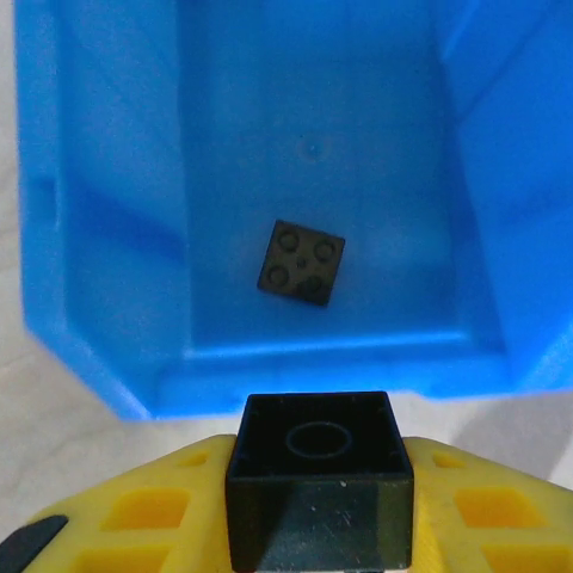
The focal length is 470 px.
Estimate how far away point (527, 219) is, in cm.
15.2
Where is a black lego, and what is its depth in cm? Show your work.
Location: (318, 507)
Edge pixels: (226, 483), (413, 481)
Size in the image = √((413 − 226)² + (483 − 481)²) = 187 px
Real size ≈ 2.9 cm
Depth = focal length × real size ÷ size in the image = 470 × 2.9 ÷ 187 = 7.3 cm
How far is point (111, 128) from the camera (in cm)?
14.6
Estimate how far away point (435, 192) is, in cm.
22.5
